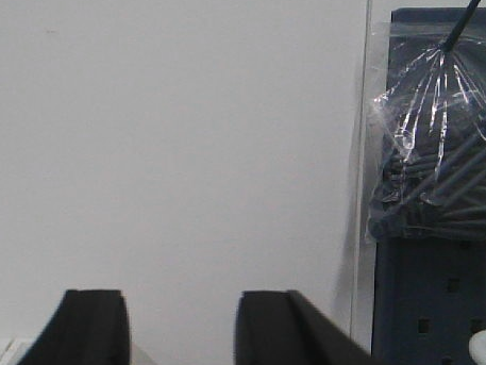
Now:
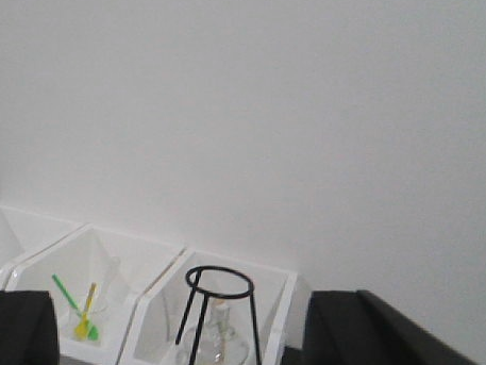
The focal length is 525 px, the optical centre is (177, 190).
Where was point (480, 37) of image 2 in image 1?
[231, 103]
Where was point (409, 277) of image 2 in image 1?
[223, 316]
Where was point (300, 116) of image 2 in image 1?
[98, 191]
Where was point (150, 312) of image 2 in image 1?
out of view
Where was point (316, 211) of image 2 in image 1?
[131, 275]
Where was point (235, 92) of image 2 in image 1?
[32, 177]
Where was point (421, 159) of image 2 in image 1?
[209, 211]
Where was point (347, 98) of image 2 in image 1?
[136, 168]
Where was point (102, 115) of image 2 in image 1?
out of view
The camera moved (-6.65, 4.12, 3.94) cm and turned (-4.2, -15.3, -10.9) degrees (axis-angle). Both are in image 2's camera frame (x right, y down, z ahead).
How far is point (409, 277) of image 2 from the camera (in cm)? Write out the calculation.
Same point in image 1: (223, 316)
Lens distortion: small
Corrected for the turn = (223, 316) rotated by (4.2, 15.3, 10.9) degrees = (346, 302)
Disparity in x = 346 - 409 = -63 px
Pixels from centre = 346 - 177 = 169 px
Depth = (focal length · move right - pixels from centre · move ahead) / disparity = (525 · (-6.65) - 169 · 3.94) / (-63) = (-3491.25 - 665.86) / (-63) = -4157.11 / (-63) = 66.0 cm
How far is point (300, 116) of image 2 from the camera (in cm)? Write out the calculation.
Same point in image 1: (98, 191)
Lens distortion: small
Corrected for the turn = (98, 191) rotated by (4.2, 15.3, 10.9) degrees = (243, 151)
Disparity in x = 243 - 300 = -57 px
Pixels from centre = 243 - 177 = 66 px
Depth = (focal length · move right - pixels from centre · move ahead) / disparity = (525 · (-6.65) - 66 · 3.94) / (-57) = (-3491.25 - 260.04) / (-57) = -3751.29 / (-57) = 65.8 cm
